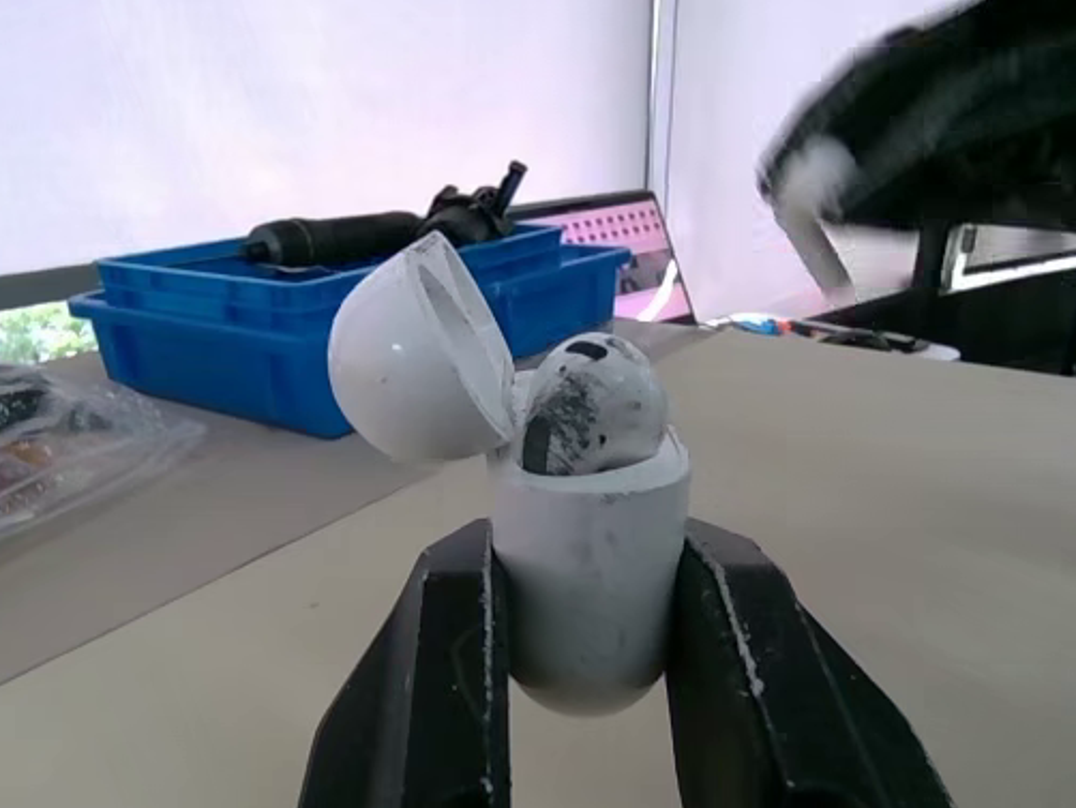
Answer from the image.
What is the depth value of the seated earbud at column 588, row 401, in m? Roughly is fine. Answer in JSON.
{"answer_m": 0.08}
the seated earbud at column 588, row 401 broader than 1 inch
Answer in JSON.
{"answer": false}
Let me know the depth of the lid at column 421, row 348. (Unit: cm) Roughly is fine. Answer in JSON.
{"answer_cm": 7}
